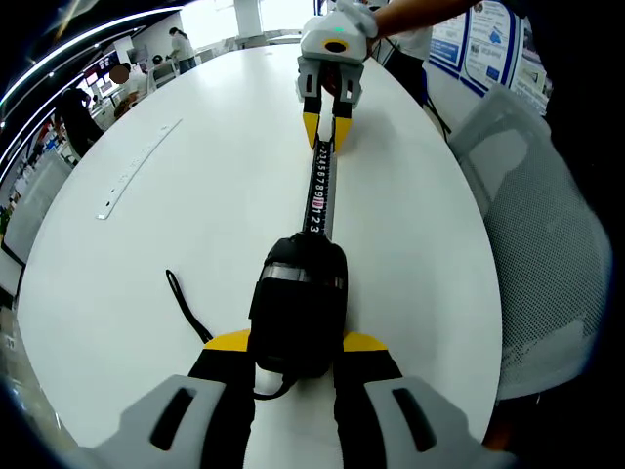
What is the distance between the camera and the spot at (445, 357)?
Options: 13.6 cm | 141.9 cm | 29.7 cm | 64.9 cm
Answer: 13.6 cm
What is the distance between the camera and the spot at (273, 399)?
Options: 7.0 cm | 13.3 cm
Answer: 13.3 cm
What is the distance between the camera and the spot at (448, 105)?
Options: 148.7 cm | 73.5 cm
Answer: 148.7 cm
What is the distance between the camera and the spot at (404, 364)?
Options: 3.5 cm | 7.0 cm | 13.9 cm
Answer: 13.9 cm
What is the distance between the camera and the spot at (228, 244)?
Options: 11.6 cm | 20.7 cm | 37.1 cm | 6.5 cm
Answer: 20.7 cm
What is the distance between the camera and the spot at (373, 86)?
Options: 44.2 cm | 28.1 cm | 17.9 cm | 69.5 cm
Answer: 44.2 cm
